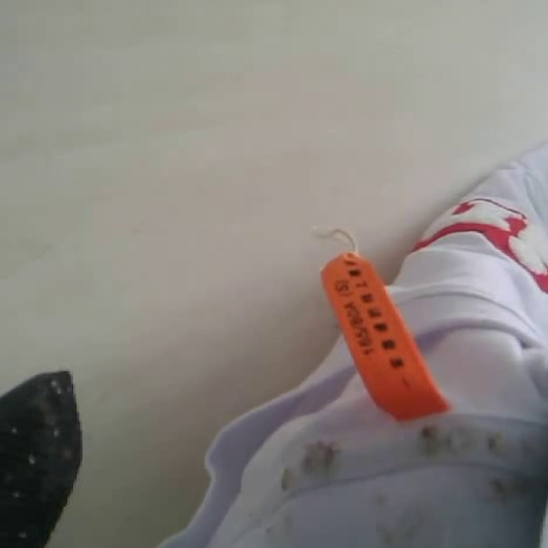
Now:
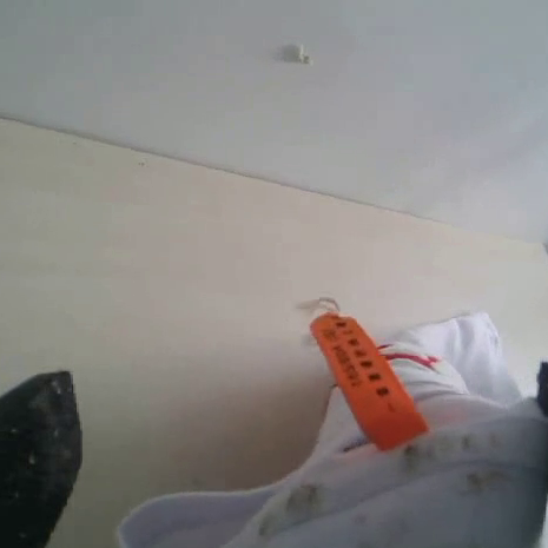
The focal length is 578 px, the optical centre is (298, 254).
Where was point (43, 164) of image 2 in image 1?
[89, 19]
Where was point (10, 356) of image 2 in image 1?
[106, 232]
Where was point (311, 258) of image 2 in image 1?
[424, 60]
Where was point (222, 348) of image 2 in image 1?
[334, 183]
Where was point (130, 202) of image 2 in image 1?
[196, 41]
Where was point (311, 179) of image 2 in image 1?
out of view
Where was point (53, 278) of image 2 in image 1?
[132, 143]
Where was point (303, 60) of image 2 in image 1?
out of view
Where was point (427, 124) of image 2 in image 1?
out of view
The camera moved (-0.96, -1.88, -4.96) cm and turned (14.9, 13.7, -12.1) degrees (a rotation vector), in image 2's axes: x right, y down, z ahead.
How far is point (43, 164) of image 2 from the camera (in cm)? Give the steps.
In image 1: (89, 19)
Lens distortion: small
With the camera's turn undone = (89, 19) rotated by (-14.9, -13.7, 12.1) degrees = (-17, 111)
Disparity in x = -17 - 43 = -60 px
Pixels from centre = -17 - 298 = -315 px
Depth = (focal length × move right - pixels from centre × move ahead) / disparity = (578 × (-0.96) - (-315) × (-4.96)) / (-60) = (-554.88 - 1562.4) / (-60) = -2117.28 / (-60) = 35.3 cm
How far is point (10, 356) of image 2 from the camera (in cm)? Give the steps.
In image 1: (106, 232)
Lens distortion: small
With the camera's turn undone = (106, 232) rotated by (-14.9, -13.7, 12.1) degrees = (-75, 329)
Disparity in x = -75 - 10 = -85 px
Pixels from centre = -75 - 298 = -373 px
Depth = (focal length × move right - pixels from centre × move ahead) / disparity = (578 × (-0.96) - (-373) × (-4.96)) / (-85) = (-554.88 - 1850.08) / (-85) = -2404.96 / (-85) = 28.3 cm
